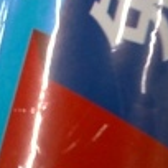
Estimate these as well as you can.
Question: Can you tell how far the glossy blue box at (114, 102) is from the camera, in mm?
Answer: 69

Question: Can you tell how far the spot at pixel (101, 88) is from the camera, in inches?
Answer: 2.7

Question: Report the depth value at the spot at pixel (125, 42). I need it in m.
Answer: 0.070

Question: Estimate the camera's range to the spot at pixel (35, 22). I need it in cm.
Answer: 7.2

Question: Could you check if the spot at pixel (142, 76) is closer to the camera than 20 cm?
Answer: yes

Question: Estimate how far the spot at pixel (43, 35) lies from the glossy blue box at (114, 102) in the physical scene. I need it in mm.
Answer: 19

